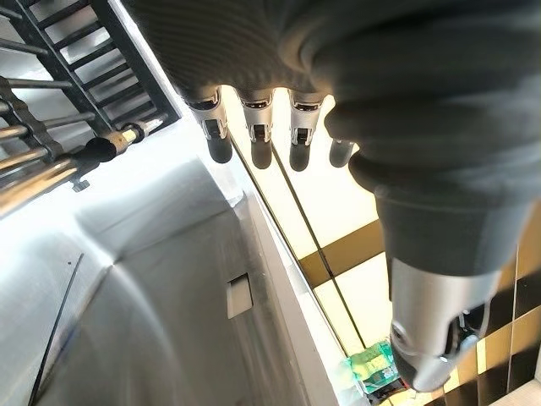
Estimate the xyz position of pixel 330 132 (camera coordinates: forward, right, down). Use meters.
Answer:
(0.067, 0.014, -0.022)

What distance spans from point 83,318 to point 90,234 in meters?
0.14

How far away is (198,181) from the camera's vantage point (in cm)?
41.4

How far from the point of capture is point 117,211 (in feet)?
1.34

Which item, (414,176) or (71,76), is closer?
(414,176)

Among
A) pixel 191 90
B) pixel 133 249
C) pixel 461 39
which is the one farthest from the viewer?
pixel 133 249

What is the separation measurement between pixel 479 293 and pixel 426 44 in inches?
2.17

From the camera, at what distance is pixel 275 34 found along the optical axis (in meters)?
0.06

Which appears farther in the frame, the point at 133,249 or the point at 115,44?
the point at 133,249

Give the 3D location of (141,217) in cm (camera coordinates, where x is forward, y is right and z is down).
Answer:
(42.1, -21.4, -0.1)

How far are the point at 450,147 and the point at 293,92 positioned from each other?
98mm

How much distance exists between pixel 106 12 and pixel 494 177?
0.38 meters

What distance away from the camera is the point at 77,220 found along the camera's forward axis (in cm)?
39.6

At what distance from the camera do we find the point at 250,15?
61 mm

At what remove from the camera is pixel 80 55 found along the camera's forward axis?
1.032ft

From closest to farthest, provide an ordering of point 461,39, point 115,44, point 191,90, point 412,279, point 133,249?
point 461,39, point 412,279, point 191,90, point 115,44, point 133,249

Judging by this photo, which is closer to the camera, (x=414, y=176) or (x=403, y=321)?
(x=414, y=176)

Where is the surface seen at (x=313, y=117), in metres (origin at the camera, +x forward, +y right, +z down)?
(0.149, 0.021, -0.056)

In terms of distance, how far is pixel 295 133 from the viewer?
0.530 ft

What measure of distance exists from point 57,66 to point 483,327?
418mm

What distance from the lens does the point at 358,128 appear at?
58 millimetres

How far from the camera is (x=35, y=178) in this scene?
0.10 meters

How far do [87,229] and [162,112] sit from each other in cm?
22.4
